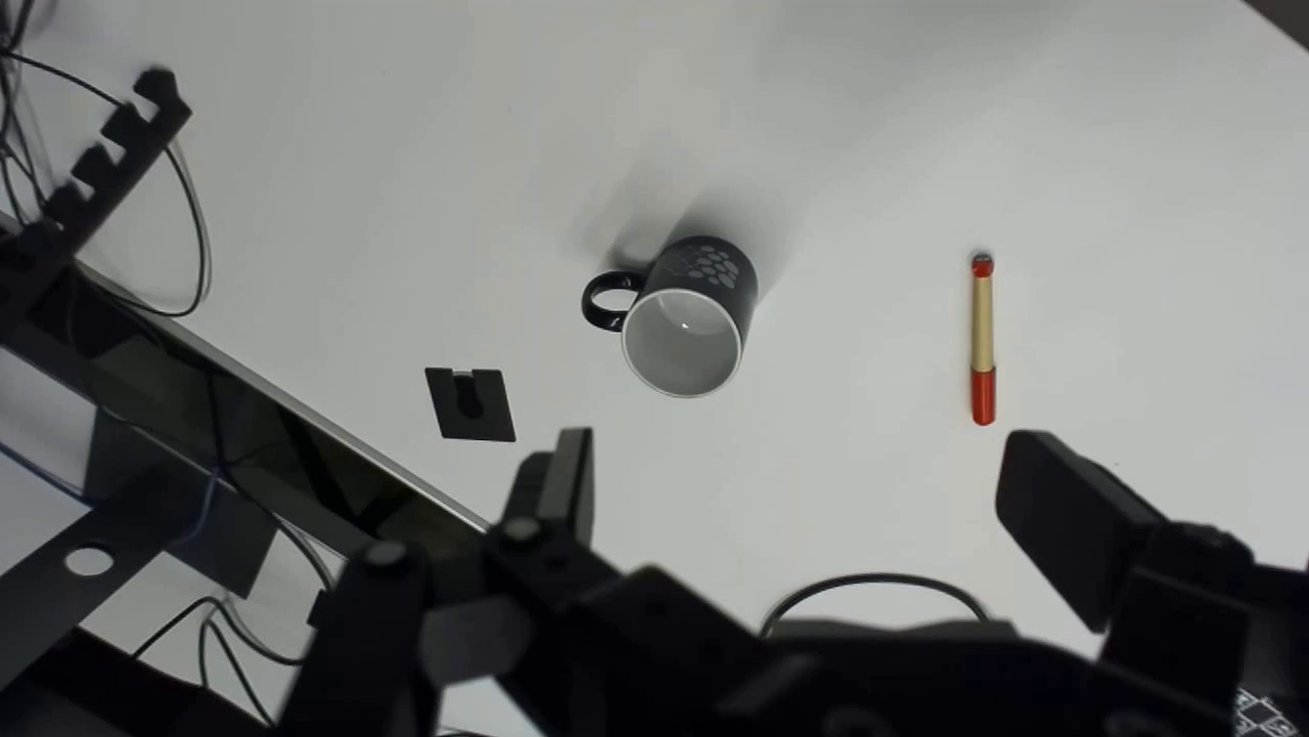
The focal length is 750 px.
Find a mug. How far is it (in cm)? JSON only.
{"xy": [683, 326], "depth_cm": 58.7}
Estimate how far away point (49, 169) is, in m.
0.692
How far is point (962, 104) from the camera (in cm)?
47.9
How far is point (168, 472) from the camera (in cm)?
86.3
